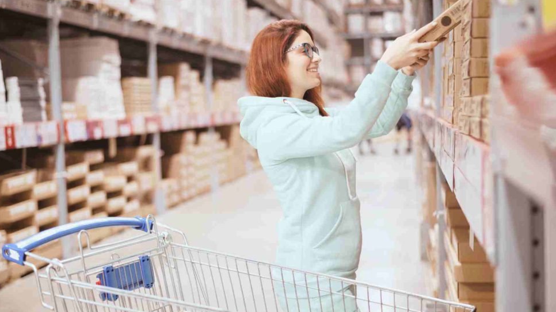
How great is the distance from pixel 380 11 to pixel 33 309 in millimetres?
15972

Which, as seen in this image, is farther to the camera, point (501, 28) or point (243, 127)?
point (243, 127)

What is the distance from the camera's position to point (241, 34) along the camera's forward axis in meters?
8.06

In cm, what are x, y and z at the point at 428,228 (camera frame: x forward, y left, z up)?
(393, -99, -48)

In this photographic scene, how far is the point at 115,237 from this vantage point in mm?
4771

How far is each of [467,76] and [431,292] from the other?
6.57 feet

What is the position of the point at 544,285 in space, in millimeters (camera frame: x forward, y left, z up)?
(741, -331, -162)

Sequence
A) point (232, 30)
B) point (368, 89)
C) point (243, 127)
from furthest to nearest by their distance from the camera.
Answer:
point (232, 30) > point (243, 127) > point (368, 89)

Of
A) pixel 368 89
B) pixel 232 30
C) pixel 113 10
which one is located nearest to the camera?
pixel 368 89

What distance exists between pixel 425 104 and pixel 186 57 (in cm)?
451

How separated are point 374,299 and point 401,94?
5.38ft

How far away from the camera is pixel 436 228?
2918 millimetres

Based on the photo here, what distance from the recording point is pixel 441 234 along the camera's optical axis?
100 inches

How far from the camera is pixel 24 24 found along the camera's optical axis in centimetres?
496

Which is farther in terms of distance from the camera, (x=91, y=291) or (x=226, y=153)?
(x=226, y=153)

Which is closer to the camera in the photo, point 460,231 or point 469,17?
point 469,17

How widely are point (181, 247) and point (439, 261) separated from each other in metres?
1.23

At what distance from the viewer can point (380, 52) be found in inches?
650

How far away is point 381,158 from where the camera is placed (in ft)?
38.2

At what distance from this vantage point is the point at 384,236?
471 cm

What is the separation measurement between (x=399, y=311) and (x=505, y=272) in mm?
2339

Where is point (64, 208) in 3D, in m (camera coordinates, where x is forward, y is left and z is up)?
(4.16, 1.50, -0.37)

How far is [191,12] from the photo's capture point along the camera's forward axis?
629 cm
